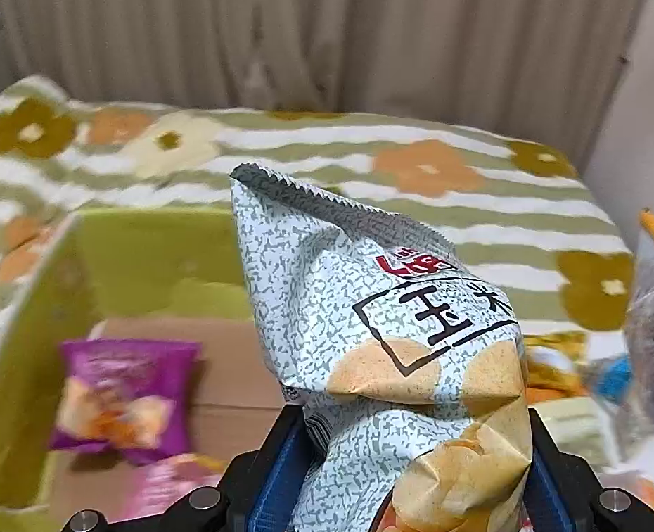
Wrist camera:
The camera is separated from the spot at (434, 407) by 3.4 in.
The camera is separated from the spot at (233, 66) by 49.3 in.
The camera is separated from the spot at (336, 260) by 4.3 in.
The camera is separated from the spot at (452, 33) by 46.2 in.
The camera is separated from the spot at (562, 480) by 2.8 in.
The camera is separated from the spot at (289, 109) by 52.9 in.
